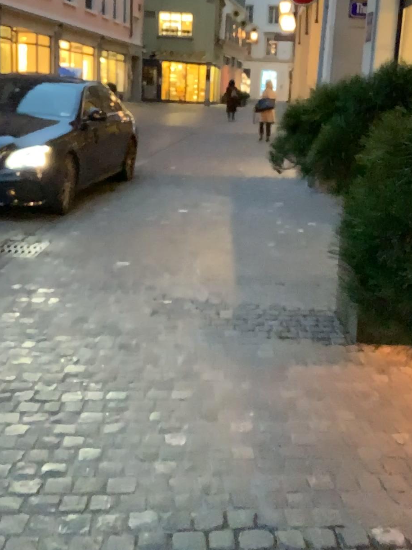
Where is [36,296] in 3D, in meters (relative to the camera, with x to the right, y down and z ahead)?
(-1.07, 0.14, 4.62)

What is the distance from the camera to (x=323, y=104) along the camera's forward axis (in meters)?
3.81

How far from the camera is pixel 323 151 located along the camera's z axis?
372cm

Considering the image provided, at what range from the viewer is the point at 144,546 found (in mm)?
2147

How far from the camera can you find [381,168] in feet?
4.67

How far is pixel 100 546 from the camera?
7.03 feet

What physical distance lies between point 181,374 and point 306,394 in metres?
0.60

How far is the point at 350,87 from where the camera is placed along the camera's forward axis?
147 inches

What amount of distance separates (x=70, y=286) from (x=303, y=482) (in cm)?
274

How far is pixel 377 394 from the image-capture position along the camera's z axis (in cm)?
320

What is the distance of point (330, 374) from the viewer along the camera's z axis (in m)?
3.43

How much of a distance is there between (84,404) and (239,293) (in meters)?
1.84

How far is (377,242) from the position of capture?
59.1 inches

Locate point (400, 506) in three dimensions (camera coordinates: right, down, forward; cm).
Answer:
(63, 75, 236)

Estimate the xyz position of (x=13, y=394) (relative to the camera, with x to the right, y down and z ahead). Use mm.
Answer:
(-826, 512, 3159)
